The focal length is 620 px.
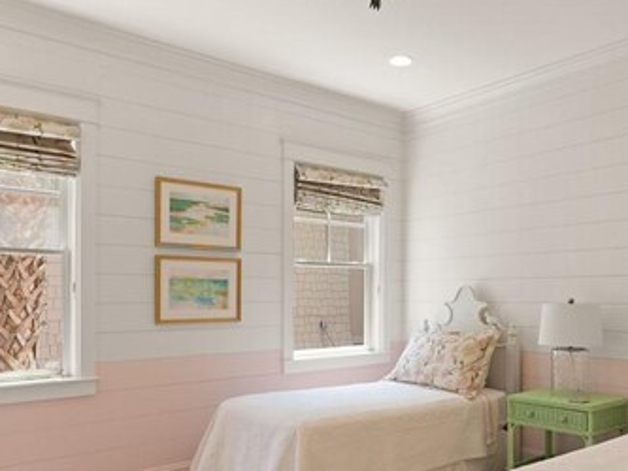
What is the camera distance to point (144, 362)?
3755mm

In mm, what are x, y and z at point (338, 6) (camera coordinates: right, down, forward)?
(145, -1174, 3343)

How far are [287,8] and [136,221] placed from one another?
1.48 m

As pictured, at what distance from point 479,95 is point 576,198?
112cm

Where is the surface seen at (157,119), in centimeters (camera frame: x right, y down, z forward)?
(-91, -68, 396)

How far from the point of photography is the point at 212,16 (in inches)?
140

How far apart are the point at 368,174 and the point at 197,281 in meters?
1.64

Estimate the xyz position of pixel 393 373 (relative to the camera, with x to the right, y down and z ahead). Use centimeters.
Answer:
(57, 100, 432)

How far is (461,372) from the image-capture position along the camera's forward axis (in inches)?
150

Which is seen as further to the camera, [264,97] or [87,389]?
[264,97]

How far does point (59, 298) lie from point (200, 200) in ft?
3.26

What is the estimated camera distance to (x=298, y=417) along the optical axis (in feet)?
10.3

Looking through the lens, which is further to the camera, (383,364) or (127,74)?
(383,364)

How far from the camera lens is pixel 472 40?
3.61 m

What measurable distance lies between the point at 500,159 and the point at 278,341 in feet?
6.64

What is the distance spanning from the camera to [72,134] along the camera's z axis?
144 inches

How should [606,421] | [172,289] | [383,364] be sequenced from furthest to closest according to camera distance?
[383,364]
[172,289]
[606,421]

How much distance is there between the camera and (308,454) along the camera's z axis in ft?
9.78

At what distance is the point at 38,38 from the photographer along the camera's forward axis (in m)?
3.61

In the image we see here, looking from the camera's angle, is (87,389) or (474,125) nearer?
(87,389)

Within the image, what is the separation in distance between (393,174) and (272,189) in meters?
1.14

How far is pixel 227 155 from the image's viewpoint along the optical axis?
4200 millimetres

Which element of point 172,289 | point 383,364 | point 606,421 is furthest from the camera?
point 383,364
